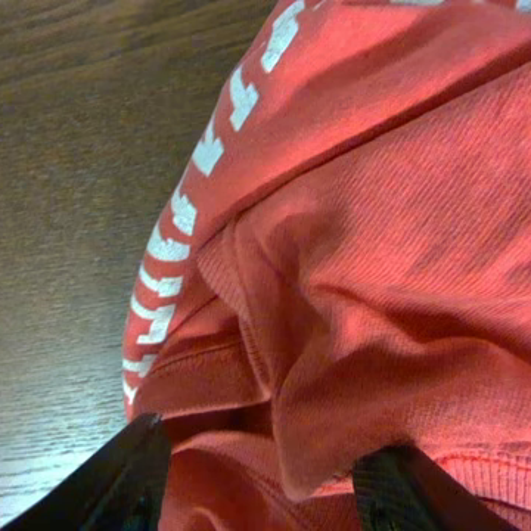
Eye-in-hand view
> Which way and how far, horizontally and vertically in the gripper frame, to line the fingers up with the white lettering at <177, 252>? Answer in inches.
0.8 inches left, 0.9 inches up
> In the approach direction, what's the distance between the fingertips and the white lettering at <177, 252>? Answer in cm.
3.8 centimeters
